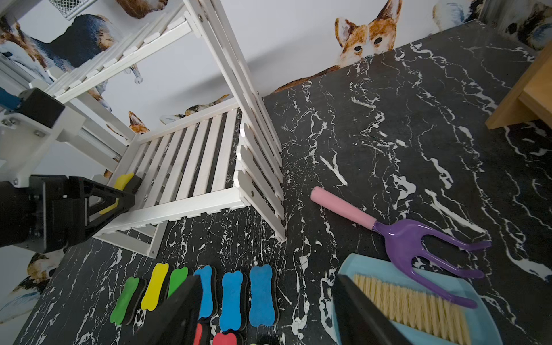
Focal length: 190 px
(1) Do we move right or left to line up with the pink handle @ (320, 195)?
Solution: right
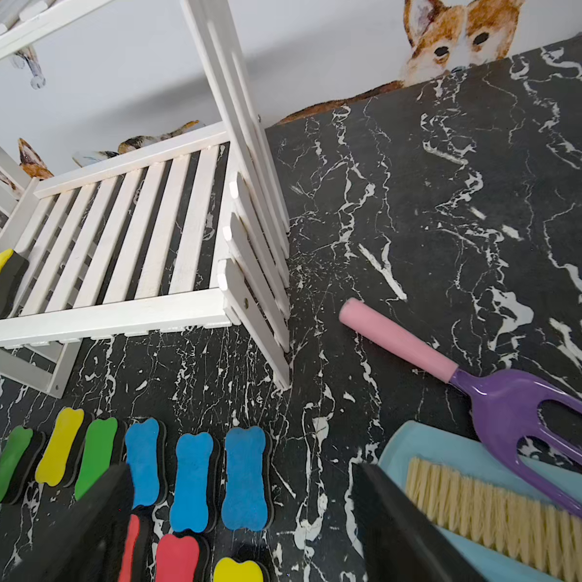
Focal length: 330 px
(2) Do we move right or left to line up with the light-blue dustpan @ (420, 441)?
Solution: right
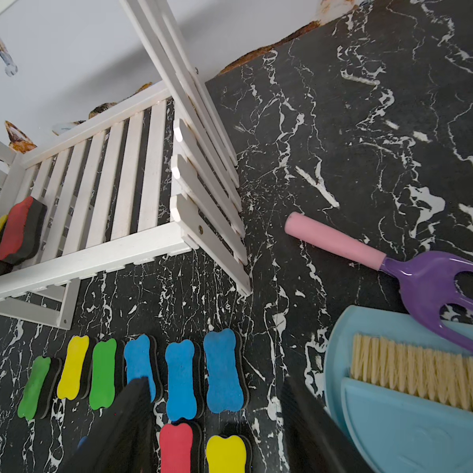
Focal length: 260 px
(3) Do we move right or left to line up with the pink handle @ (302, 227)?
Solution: right
